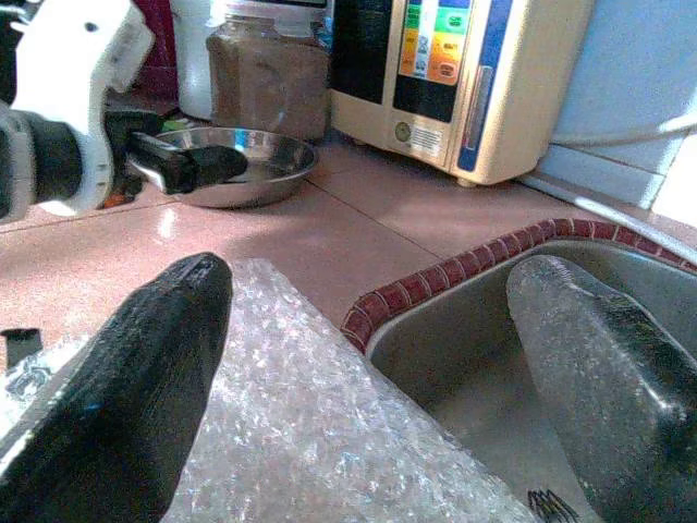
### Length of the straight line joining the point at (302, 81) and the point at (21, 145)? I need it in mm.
309 mm

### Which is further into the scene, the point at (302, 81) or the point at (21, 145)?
The point at (302, 81)

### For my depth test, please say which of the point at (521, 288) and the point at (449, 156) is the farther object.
The point at (449, 156)

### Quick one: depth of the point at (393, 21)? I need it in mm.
406 mm

